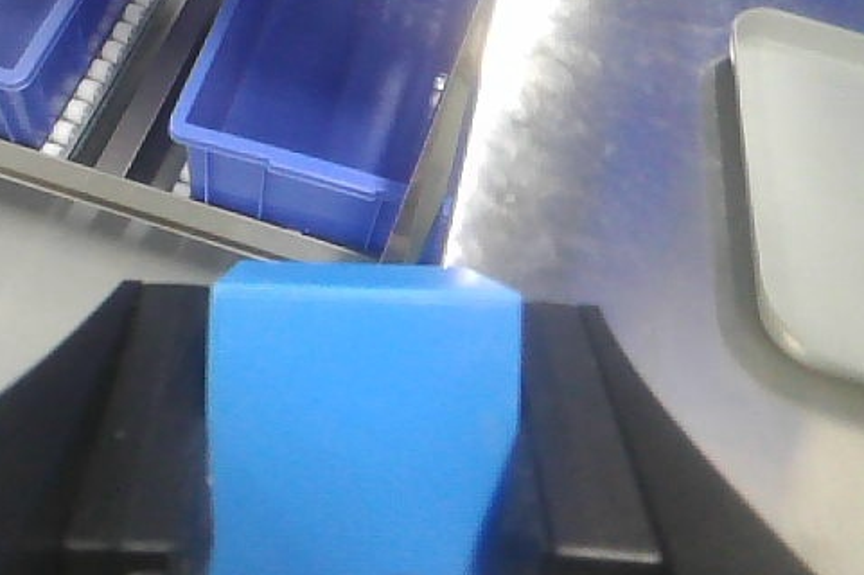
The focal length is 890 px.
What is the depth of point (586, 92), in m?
0.459
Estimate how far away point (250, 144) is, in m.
0.881
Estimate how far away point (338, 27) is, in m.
1.239
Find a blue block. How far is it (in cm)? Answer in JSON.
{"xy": [367, 380], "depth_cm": 9.6}
